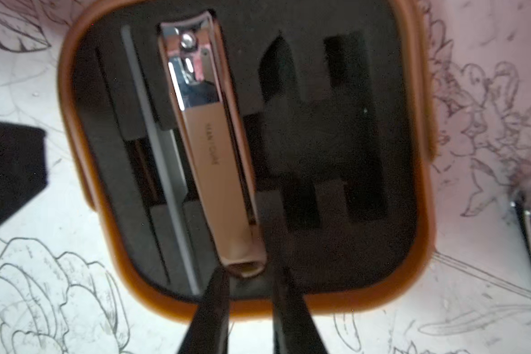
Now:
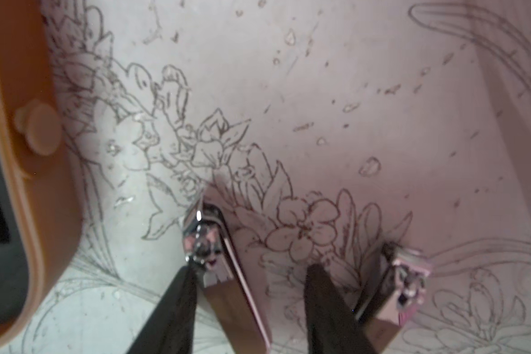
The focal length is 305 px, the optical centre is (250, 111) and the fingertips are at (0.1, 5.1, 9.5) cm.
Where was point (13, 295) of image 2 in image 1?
[393, 263]
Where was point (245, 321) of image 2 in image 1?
out of view
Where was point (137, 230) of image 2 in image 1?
[457, 208]
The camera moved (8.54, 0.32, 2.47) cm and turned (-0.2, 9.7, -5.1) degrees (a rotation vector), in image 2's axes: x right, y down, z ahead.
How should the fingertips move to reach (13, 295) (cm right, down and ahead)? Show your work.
Match in image 1: (393, 263)
Lens distortion: small
Without the rotation = (393, 263) rotated by (0.2, -9.7, 5.1) degrees = (321, 262)
Shift in x = 321 - 13 = 308 px
Pixels from centre = 321 - 250 = 71 px
Depth = (focal length * move right - pixels from centre * move ahead) / shift = (305 * 8.54 - 71 * 2.47) / 308 = (2604.7 - 175.37) / 308 = 2429.33 / 308 = 7.9 cm
Right of the camera ≈ -6.1 cm
Down from the camera ≈ 4.5 cm
From the fingertips = (right, down, depth) - fingertips = (-6.1, 4.5, 7.9) - (0.1, 5.1, 9.5) = (-6.2, -0.6, -1.6) cm
Would closing now pinch that exact spot? no
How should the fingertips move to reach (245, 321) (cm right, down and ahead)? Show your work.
Match in image 1: out of view, so can't triangulate
Depth ≈ 9.2 cm
Right of the camera ≈ -0.2 cm
Down from the camera ≈ 6.0 cm
From the fingertips = (right, down, depth) - fingertips = (-0.2, 6.0, 9.2) - (0.1, 5.1, 9.5) = (-0.3, 0.9, -0.3) cm
Would closing now pinch that exact spot? yes
